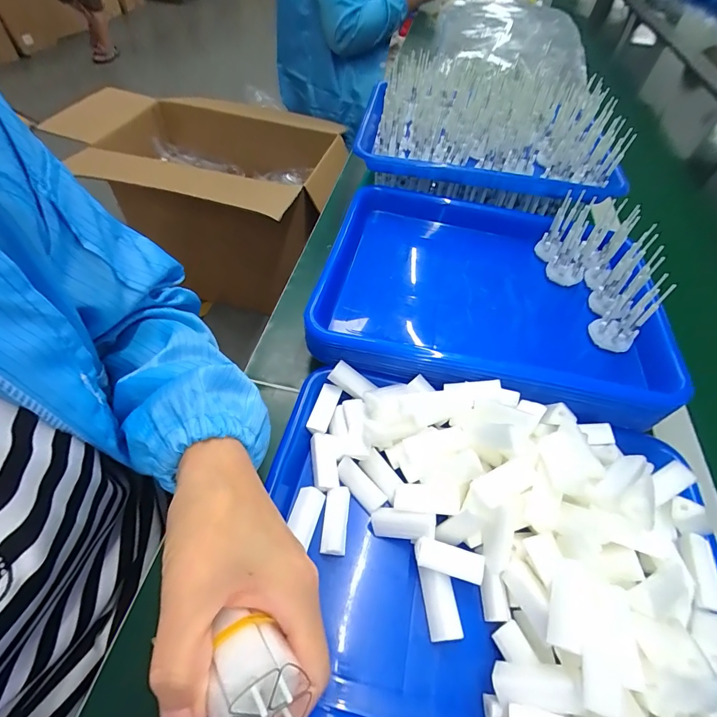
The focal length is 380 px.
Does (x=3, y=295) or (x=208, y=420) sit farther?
(x=208, y=420)

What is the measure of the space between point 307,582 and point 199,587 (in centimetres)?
4.8

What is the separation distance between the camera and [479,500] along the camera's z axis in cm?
25.0

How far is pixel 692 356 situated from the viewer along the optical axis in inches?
70.14

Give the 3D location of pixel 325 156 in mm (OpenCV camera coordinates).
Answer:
(-110, -670, 1258)

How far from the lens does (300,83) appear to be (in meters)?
1.362

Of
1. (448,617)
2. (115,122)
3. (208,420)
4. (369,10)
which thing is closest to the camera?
(208,420)

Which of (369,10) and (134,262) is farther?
(369,10)

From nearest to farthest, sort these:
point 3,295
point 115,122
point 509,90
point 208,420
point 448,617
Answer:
point 3,295 < point 208,420 < point 448,617 < point 509,90 < point 115,122

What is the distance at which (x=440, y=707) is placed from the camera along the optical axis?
0.231 metres

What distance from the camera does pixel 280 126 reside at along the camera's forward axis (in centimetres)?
127.0

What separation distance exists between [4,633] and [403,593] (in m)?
0.216

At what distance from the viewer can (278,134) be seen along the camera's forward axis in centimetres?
128.1

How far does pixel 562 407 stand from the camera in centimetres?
28.9

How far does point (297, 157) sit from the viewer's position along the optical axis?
130.8 centimetres

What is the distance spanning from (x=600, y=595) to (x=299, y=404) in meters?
0.241

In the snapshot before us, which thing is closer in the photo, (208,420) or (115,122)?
(208,420)

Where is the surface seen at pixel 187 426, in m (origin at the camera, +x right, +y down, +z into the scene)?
(-0.096, 0.038, 0.214)

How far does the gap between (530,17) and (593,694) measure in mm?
1063

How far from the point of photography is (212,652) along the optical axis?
159mm

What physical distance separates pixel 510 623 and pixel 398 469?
0.397ft

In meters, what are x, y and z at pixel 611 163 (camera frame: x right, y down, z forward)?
(0.292, -0.225, 0.437)

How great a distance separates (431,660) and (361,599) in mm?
56
